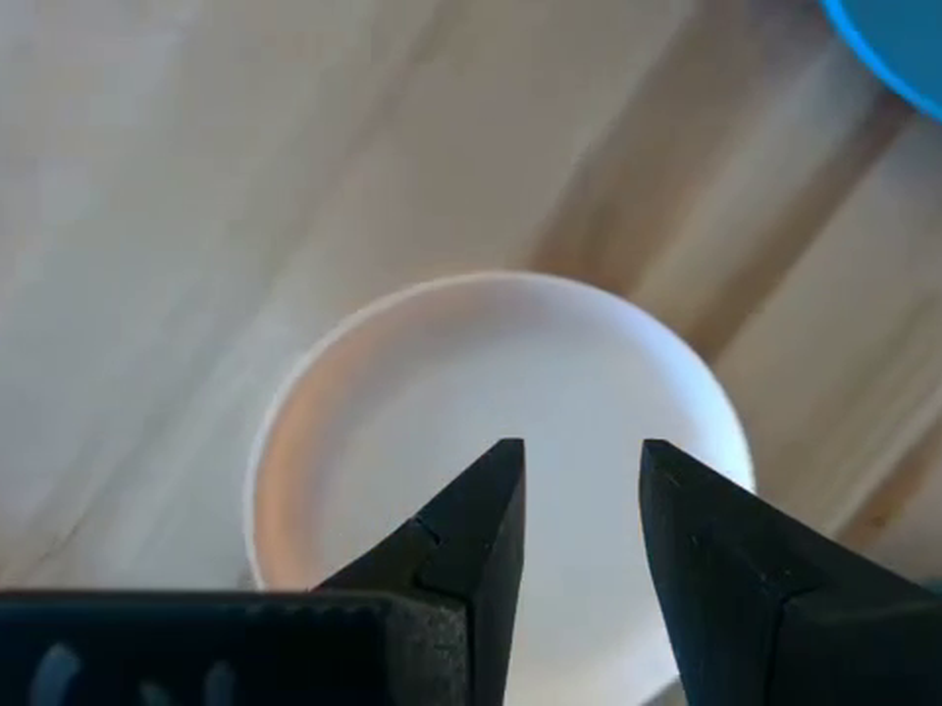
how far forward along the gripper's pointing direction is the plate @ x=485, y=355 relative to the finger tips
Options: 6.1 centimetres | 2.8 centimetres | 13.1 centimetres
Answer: 13.1 centimetres
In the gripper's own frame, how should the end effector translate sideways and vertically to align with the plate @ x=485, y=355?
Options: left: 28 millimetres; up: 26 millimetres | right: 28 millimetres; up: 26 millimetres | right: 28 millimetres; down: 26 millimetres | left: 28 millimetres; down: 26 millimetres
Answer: left: 28 millimetres; down: 26 millimetres
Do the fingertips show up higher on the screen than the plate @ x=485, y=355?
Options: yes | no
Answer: no
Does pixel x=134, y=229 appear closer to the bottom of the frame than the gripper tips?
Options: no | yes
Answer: no
